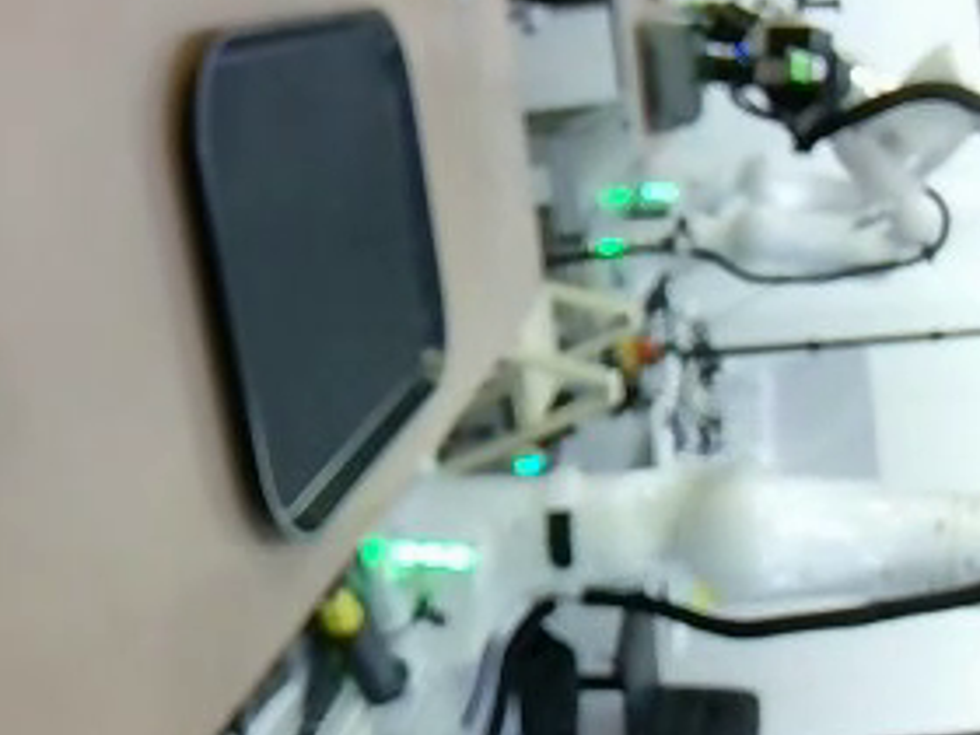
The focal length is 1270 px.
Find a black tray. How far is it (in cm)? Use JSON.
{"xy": [306, 117], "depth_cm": 68.7}
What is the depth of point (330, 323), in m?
0.711
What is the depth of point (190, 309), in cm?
58.8
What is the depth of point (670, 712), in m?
3.756
